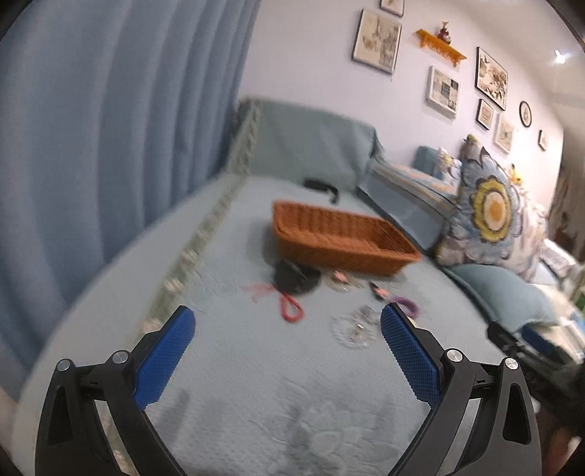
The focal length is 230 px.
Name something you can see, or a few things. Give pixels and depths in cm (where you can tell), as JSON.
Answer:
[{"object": "blue curtain", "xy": [98, 123]}, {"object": "black watch", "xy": [293, 278], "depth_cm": 32.9}, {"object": "clear bead bracelet", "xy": [355, 331]}, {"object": "orange wicker basket", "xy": [342, 238], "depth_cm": 54.0}, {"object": "red cord", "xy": [291, 308]}]

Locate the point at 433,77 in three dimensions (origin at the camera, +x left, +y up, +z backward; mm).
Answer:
(-1027, 1164, -1166)

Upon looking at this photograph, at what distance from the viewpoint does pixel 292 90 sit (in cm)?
123.4

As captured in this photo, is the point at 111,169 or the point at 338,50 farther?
the point at 338,50

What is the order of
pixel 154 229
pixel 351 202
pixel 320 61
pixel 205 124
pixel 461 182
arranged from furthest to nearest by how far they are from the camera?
pixel 320 61
pixel 351 202
pixel 205 124
pixel 461 182
pixel 154 229

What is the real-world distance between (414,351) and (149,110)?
27.63 inches

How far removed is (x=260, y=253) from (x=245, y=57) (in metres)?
1.314

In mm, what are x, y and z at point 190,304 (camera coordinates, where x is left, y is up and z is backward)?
(132, -86, -275)

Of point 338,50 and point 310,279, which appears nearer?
point 310,279

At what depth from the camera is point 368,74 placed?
119.8 cm

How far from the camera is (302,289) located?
0.332 meters

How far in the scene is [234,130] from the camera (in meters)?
1.206

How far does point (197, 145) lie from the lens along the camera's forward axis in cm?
80.2

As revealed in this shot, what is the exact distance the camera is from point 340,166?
1.245 m

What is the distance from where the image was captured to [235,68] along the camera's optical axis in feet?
3.302

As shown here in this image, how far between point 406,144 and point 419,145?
0.116 m

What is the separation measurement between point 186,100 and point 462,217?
0.904 meters

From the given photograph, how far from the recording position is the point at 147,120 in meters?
0.485
